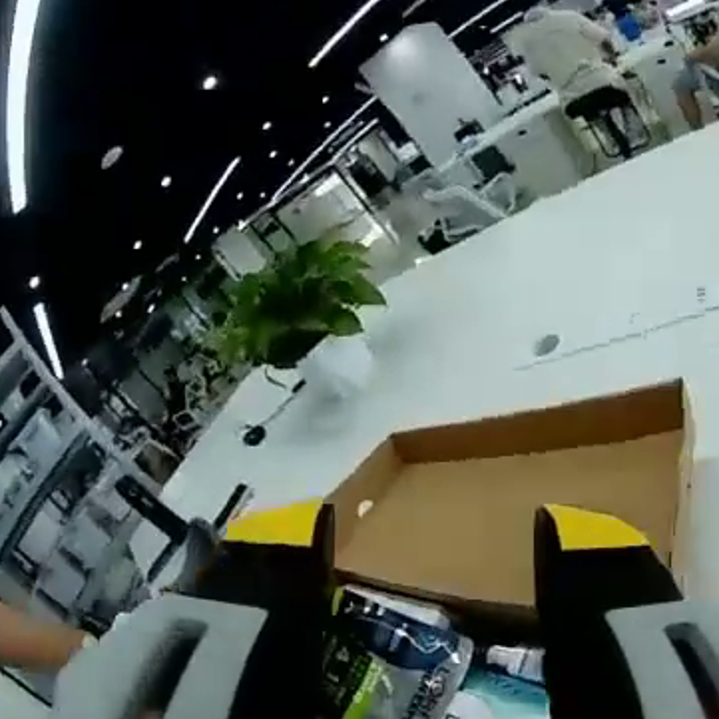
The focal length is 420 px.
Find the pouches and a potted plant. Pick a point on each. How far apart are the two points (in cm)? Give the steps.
Pouches: at (397, 672), depth ≈ 21.3 cm
Potted plant: at (299, 305), depth ≈ 74.8 cm
Difference in the image plane ≈ 33.8 cm
Depth difference = 74.8 − 21.3 = 53.5 cm
Distance = √(difference in the image plane² + depth difference²) = √(33.8² + 53.5²) = 63.3 cm
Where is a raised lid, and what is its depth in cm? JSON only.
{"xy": [528, 473], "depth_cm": 31.9}
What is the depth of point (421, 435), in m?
0.41
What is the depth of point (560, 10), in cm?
190.7
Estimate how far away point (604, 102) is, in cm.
214.9
